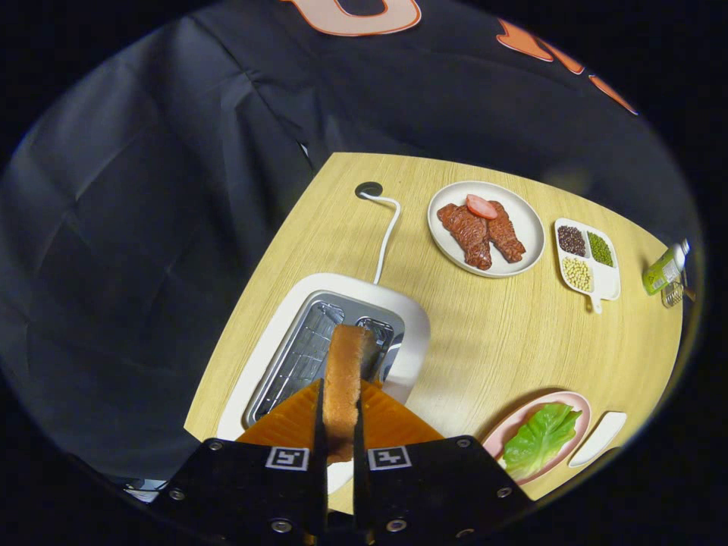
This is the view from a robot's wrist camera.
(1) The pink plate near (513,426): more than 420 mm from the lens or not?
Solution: nope
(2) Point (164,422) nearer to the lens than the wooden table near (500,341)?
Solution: nope
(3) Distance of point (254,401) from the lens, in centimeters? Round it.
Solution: around 17 cm
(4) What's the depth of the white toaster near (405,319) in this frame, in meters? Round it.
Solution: around 0.18 m
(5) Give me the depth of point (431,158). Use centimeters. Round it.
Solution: around 65 cm
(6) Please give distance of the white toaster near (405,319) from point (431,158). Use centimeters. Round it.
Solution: around 67 cm
